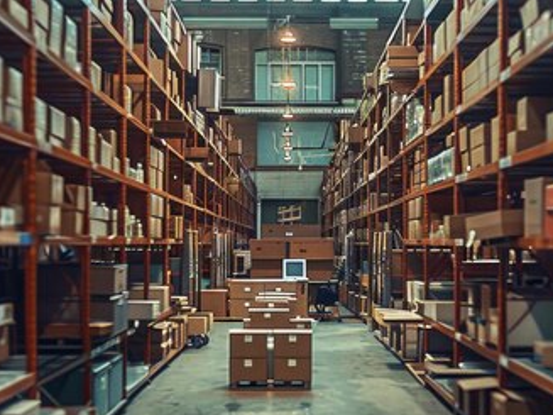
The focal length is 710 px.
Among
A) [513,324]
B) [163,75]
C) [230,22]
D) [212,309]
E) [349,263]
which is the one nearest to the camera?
[513,324]

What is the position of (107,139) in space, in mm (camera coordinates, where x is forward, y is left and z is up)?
(6704, 1568, 624)

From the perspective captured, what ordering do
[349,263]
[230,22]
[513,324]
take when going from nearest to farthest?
1. [513,324]
2. [349,263]
3. [230,22]

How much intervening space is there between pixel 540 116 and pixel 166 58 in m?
5.21

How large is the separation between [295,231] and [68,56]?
14.2 m

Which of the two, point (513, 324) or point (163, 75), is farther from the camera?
point (163, 75)

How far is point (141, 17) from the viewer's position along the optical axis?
313 inches

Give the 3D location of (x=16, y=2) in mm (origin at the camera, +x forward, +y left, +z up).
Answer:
(4437, 1579, 1239)

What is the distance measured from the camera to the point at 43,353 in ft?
18.5

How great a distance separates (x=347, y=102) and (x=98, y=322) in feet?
54.8

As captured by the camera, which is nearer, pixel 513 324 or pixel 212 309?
pixel 513 324

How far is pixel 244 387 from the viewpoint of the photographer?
7.42 metres

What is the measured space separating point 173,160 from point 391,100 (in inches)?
131

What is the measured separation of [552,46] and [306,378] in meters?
4.32

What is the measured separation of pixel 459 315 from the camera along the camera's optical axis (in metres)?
6.30

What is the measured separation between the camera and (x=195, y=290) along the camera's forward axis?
12110mm

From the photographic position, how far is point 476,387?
5.26 m

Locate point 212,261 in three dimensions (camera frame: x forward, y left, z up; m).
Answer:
(14.12, 1.27, -1.08)

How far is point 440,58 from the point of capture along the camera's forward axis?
7079mm

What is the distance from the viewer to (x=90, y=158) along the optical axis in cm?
573

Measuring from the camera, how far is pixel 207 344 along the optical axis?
1060 centimetres

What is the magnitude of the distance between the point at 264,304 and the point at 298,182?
43.8 feet

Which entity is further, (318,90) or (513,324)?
(318,90)
